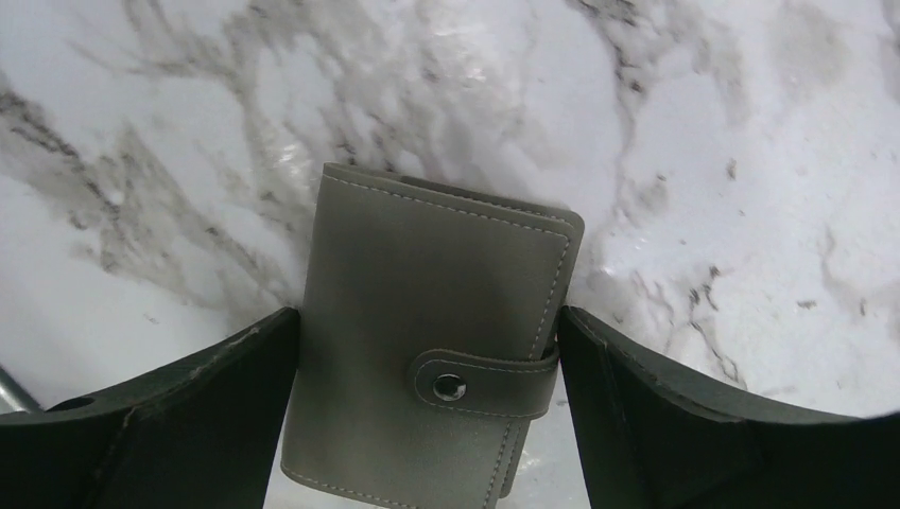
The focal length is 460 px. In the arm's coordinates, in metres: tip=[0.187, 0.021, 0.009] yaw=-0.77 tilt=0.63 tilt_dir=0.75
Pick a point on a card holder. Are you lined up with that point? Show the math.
Card holder: at (442, 260)
Spot straight below the gripper: (432, 318)
Offset right in the picture ~ 0.003 m
Offset up in the picture ~ 0.023 m
Picture right, in the arm's axes = (cos(yaw), sin(yaw)) = (cos(-0.77), sin(-0.77)) = (0.718, -0.696)
Picture up, in the arm's axes = (-sin(yaw), cos(yaw)) = (0.696, 0.718)
Move = offset right * picture right + offset up * picture up = 0.003 * (0.718, -0.696) + 0.023 * (0.696, 0.718) = (0.018, 0.014) m
Target = tip + move = (0.187, 0.021) + (0.018, 0.014) = (0.205, 0.035) m
Distance to move = sqrt(0.018**2 + 0.014**2) = 0.023 m
Lined up (within 0.02 m)? 0.023 >= 0.02, so no
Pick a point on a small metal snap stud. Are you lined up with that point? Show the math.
Small metal snap stud: at (448, 387)
Spot straight below the gripper: (432, 318)
Offset right in the picture ~ 0.004 m
Offset up in the picture ~ -0.016 m
Picture right, in the arm's axes = (cos(yaw), sin(yaw)) = (cos(-0.77), sin(-0.77)) = (0.718, -0.696)
Picture up, in the arm's axes = (-sin(yaw), cos(yaw)) = (0.696, 0.718)
Move = offset right * picture right + offset up * picture up = 0.004 * (0.718, -0.696) + (-0.016) * (0.696, 0.718) = (-0.008, -0.014) m
Target = tip + move = (0.187, 0.021) + (-0.008, -0.014) = (0.179, 0.007) m
Distance to move = sqrt((-0.008)**2 + (-0.014)**2) = 0.016 m
Lined up (within 0.02 m)? 0.016 < 0.02, so yes
